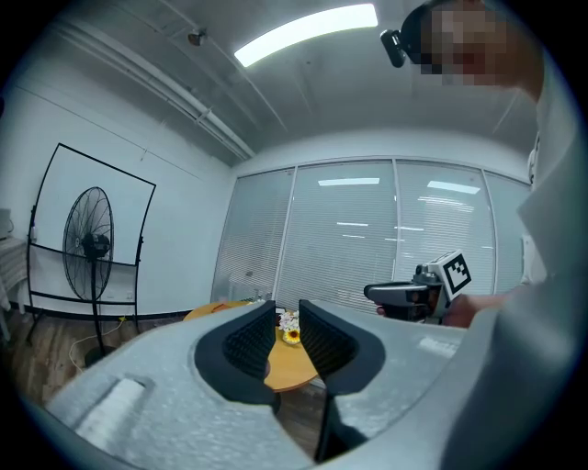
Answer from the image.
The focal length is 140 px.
Say whether the point at (356, 210) is located less than 0.6 m from the camera that shot this.
no
Please tell me whether the point at (175, 318) or the point at (372, 286) is farther from the camera. Reply in plain English.
Farther: the point at (175, 318)
the depth at the point at (204, 217)? I need it in m. Reply in plain English.
It's 2.01 m away.
I'm wondering how far the point at (356, 210) is from the point at (263, 240). I need it in m. Reply in plain English.
approx 1.12 m
Is the point at (287, 141) in excess of 4.2 m from the lens?
no
Depth of the point at (263, 240) from the viewer? I need it in m. Reply in plain English.
The camera is 1.69 m from the point at (263, 240).
Range to the point at (316, 173)? I need it in m. Reply in plain English.
The point at (316, 173) sits about 1.58 m away.
Can you measure the point at (316, 173) to the point at (175, 318)? I need it in m. Reply in plain English.
Roughly 2.91 m.
